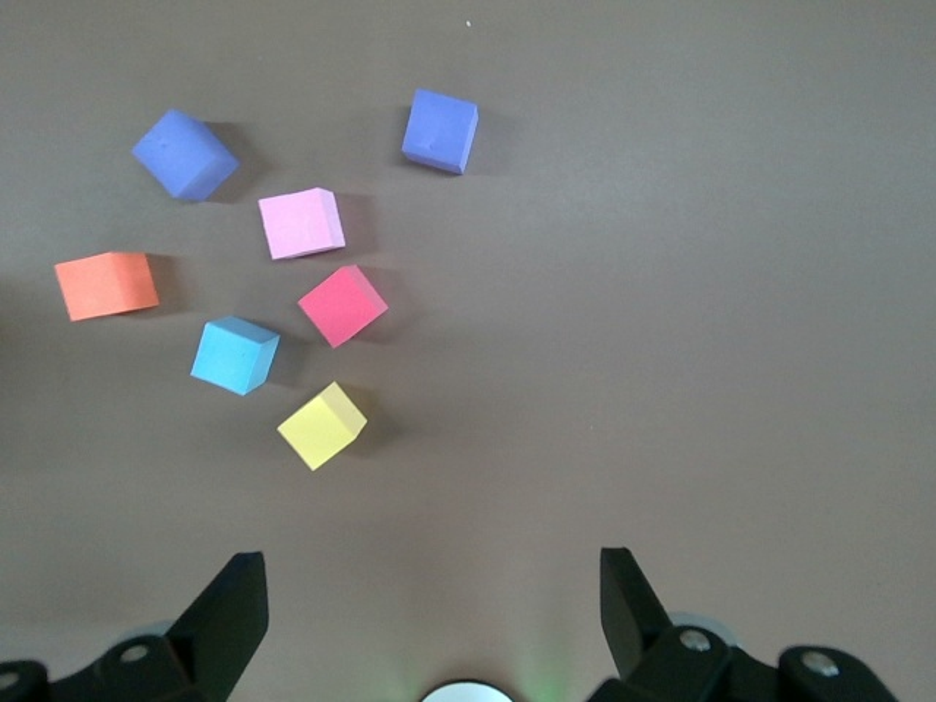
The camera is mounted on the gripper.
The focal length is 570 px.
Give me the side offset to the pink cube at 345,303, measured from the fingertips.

left: 11.2 centimetres

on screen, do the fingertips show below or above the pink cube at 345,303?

below

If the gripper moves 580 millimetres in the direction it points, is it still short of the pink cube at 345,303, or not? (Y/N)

N

